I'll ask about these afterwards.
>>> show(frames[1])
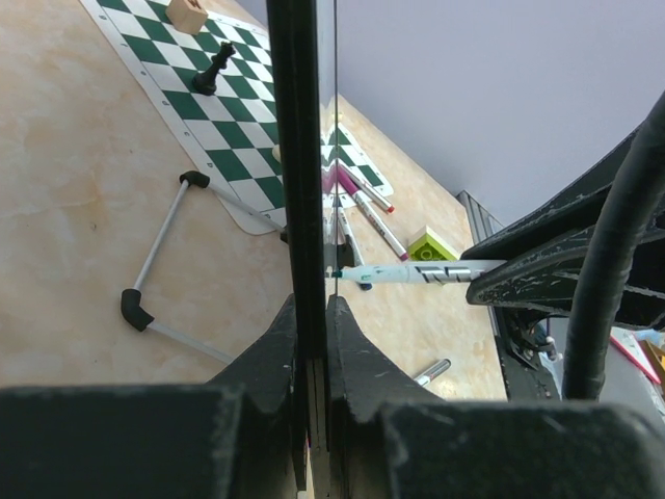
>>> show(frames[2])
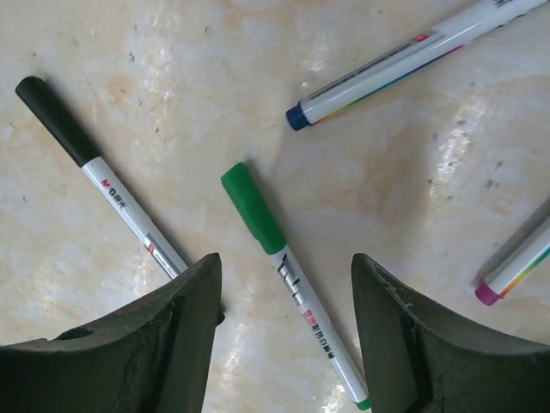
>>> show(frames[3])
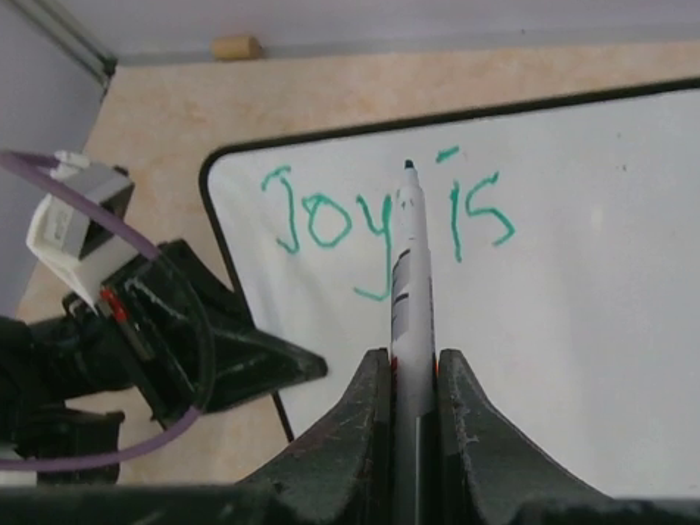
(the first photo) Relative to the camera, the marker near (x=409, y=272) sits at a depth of 20.6 cm.
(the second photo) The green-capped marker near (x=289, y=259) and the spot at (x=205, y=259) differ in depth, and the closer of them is the spot at (x=205, y=259).
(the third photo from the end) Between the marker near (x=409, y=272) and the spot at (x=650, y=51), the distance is 77.2 cm.
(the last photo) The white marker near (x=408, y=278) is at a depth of 15.2 cm.
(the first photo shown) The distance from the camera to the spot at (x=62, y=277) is 23.8 cm.
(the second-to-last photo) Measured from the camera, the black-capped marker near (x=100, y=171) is 17.4 cm away.
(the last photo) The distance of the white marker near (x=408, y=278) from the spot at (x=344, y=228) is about 20.2 cm.
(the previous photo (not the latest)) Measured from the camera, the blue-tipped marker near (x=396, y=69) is 12.4 cm away.
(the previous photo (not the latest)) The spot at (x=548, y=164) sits 13.0 cm from the camera.
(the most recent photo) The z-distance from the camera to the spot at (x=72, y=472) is 42.0 cm.
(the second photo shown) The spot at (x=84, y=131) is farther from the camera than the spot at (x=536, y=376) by 13.9 cm.
